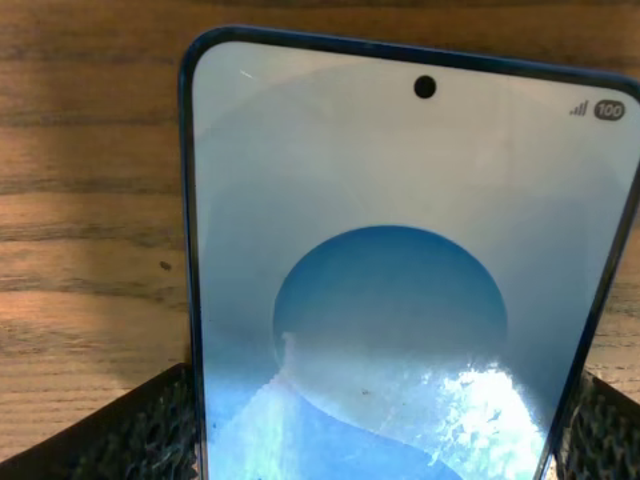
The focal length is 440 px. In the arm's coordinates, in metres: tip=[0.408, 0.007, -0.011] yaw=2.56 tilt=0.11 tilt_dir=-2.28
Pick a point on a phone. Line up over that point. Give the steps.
Phone: at (408, 200)
Spot straight below the gripper: (380, 394)
Gap right in the picture ≈ 0.005 m
Gap up in the picture ≈ 0.045 m
Picture right, in the arm's axes = (cos(yaw), sin(yaw)) = (cos(2.56), sin(2.56)) = (-0.836, 0.549)
Picture up, in the arm's axes = (-sin(yaw), cos(yaw)) = (-0.549, -0.836)
Move = gap right · picture right + gap up · picture up = 0.005 · (-0.836, 0.549) + 0.045 · (-0.549, -0.836) = (-0.029, -0.035) m
New position = tip + move = (0.408, 0.007) + (-0.029, -0.035) = (0.379, -0.028) m
Length of the move = √((-0.029)² + (-0.035)²) = 0.045 m
Already lined up (within 0.02 m)? 0.045 ≥ 0.02, so no
